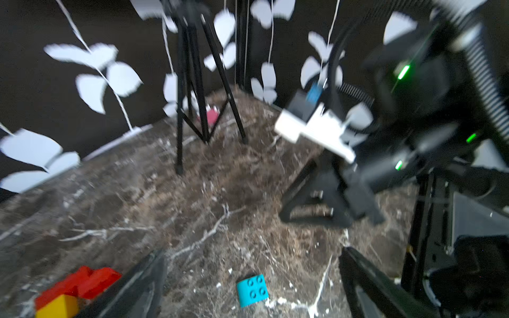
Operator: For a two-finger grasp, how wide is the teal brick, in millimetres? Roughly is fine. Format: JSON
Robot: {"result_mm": 49}
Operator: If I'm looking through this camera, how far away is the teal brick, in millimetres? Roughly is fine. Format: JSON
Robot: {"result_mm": 300}
